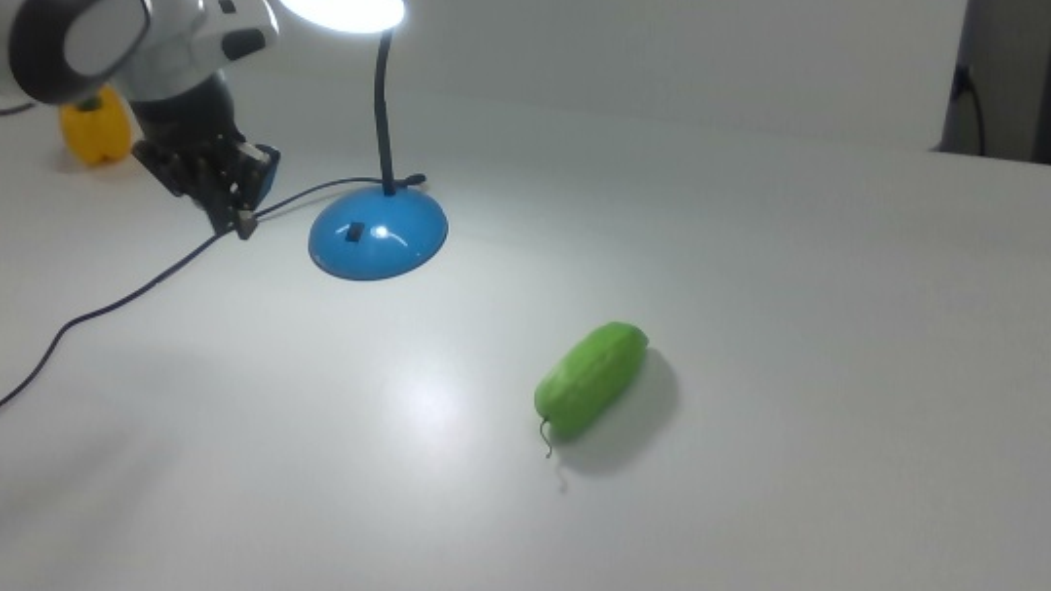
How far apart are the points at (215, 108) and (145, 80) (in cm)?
6.8
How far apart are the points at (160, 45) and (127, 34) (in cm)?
6.1
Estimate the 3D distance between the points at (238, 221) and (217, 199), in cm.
3.0
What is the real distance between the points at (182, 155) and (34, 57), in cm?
22.8
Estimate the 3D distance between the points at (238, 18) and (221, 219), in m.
0.216
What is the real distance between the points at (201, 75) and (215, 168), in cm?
10.0
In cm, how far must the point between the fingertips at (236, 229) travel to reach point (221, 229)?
1.3
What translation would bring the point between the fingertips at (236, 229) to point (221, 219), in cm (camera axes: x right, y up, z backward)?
-1.2, 0.9, 0.5
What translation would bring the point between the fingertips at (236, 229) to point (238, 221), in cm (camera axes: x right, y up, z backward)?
0.6, 0.9, 2.9
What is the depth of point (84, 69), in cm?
75.4
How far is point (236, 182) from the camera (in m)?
0.969
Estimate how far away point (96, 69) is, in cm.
76.2
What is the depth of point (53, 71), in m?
0.741
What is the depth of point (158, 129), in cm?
89.6
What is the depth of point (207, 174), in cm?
94.8
